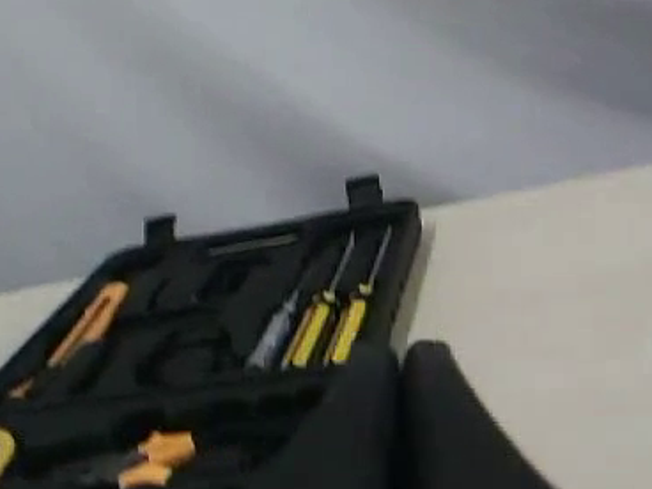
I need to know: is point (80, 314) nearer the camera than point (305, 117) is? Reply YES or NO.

YES

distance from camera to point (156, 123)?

95.5 cm

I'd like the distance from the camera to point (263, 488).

8.0 cm

